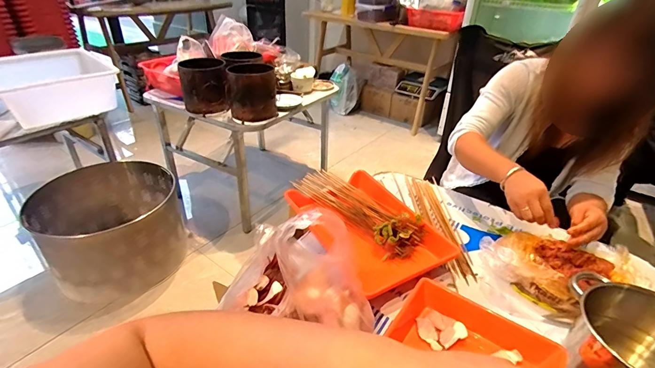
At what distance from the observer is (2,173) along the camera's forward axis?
199.1cm

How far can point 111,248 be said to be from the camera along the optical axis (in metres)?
1.179

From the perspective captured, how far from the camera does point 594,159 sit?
94.1 cm

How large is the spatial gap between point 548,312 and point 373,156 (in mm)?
1897

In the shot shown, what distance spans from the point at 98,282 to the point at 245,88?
2.825 feet

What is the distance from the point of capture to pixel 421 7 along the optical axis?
7.407ft

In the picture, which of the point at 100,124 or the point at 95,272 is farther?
the point at 100,124

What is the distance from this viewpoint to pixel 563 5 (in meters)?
2.103

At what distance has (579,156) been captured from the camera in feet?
3.189

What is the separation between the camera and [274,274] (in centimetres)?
64.9

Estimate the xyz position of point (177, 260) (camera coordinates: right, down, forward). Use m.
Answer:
(-0.600, 0.306, 1.396)

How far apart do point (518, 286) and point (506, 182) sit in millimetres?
215

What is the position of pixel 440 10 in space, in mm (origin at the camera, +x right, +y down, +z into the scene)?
(705, -1086, 2171)

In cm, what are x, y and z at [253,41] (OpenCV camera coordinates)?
(-36.4, -70.2, 171.2)

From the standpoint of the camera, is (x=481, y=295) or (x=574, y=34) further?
(x=574, y=34)

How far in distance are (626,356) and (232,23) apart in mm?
1733

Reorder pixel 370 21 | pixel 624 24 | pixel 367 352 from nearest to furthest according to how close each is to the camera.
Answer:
pixel 367 352 < pixel 624 24 < pixel 370 21

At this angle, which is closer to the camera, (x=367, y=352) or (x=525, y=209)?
(x=367, y=352)

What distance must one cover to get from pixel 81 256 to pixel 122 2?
161.5 cm

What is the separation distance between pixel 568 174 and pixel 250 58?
1.223 m

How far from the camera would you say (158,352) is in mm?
257

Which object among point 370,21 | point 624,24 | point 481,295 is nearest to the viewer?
point 481,295

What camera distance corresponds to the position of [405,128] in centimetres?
273.9
